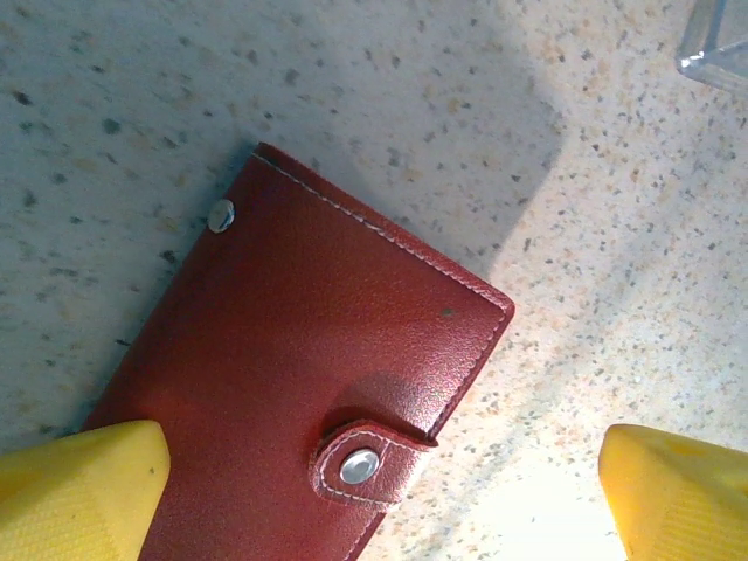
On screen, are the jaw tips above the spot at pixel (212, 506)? Yes
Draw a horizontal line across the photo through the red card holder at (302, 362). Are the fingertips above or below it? Below
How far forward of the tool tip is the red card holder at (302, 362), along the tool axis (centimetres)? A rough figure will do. 1 centimetre
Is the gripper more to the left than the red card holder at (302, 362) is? No
